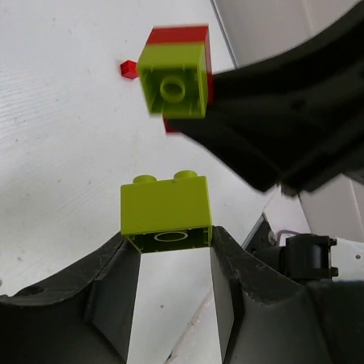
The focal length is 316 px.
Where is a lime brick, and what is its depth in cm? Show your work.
Pixel: (166, 205)
Edges: (120, 216), (210, 207)
Size in pixels = √((210 − 120)² + (216 − 207)²) = 90 px
Physical size ≈ 3.6 cm
Distance = focal length × physical size / size in pixels = 316 × 3.6 / 90 = 12.6 cm
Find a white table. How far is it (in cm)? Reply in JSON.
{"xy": [23, 120], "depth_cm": 29.3}
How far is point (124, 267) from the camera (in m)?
0.112
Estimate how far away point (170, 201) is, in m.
0.126
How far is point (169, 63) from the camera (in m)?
0.150
